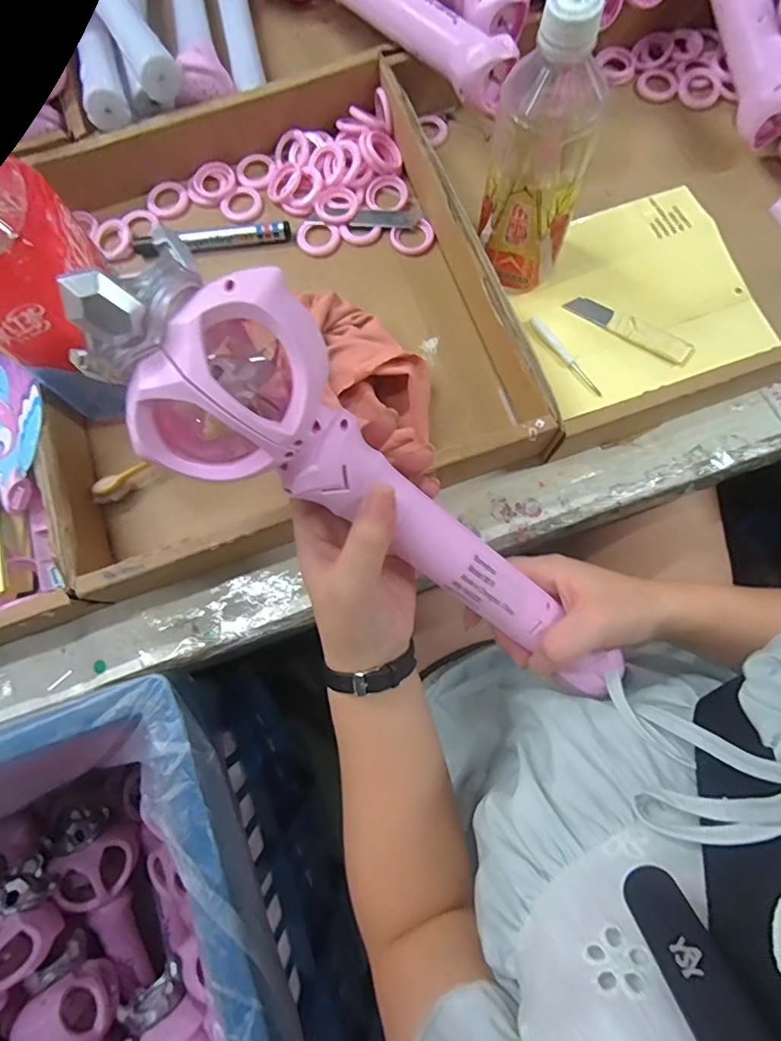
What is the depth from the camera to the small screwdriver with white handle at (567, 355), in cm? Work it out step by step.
Edge pixels: (530, 318), (600, 397)
Real size across the view: about 8.6 cm
Size in the image = sqrt((600 - 530)^2 + (397 - 318)^2) = 106 px
Focal length: about 520 px
Depth = focal length * real size / size in the image = 520 * 8.6 / 106 = 42.2 cm
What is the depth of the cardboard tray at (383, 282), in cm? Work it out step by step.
Edge pixels: (56, 531), (536, 369)
Real size across the view: about 40.3 cm
Size in the image = sqrt((536 - 56)^2 + (531 - 369)^2) = 507 px
Depth = focal length * real size / size in the image = 520 * 40.3 / 507 = 41.3 cm
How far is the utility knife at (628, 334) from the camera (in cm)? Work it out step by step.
Edge pixels: (568, 301), (690, 357)
Real size across the view: about 10.9 cm
Size in the image = sqrt((690 - 568)^2 + (357 - 301)^2) = 134 px
Depth = focal length * real size / size in the image = 520 * 10.9 / 134 = 42.3 cm
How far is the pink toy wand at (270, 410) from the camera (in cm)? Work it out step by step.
Edge pixels: (181, 236), (522, 647)
Real size across the view: about 29.2 cm
Size in the image = sqrt((522 - 181)^2 + (647 - 236)^2) = 534 px
Depth = focal length * real size / size in the image = 520 * 29.2 / 534 = 28.4 cm
